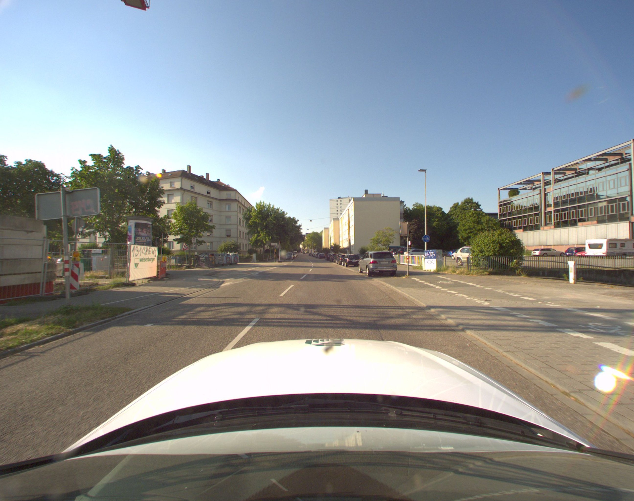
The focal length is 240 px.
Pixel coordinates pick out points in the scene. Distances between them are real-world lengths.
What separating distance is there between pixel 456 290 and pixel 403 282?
336 cm

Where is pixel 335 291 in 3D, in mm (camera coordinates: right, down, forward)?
(558, 1711, 9646)

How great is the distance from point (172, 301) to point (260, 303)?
10.8ft

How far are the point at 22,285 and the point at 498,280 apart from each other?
20849 millimetres

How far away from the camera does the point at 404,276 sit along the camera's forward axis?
50.1ft

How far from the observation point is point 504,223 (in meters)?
58.7

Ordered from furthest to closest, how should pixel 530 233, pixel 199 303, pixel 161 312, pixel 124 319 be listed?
pixel 530 233 > pixel 199 303 > pixel 161 312 > pixel 124 319

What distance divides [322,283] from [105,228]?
15809mm

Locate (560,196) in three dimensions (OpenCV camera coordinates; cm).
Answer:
(4511, -986, 4479)

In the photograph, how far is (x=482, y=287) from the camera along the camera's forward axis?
33.3ft

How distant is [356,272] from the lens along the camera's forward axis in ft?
65.5

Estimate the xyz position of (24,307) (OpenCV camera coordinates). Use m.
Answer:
(-8.58, 1.66, 6.86)

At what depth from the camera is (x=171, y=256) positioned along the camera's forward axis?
3625 cm

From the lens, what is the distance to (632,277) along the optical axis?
14.7 m

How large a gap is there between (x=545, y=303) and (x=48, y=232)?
1882cm

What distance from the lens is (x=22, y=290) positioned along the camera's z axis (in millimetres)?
9435

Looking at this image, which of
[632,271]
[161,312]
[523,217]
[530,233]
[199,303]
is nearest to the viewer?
[161,312]

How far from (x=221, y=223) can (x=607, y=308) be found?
58025 mm

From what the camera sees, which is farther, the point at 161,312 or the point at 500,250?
the point at 500,250

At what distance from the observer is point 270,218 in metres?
41.9

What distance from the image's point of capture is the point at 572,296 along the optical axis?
7891 millimetres

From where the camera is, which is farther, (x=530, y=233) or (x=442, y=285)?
(x=530, y=233)

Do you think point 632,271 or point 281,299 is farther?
point 632,271
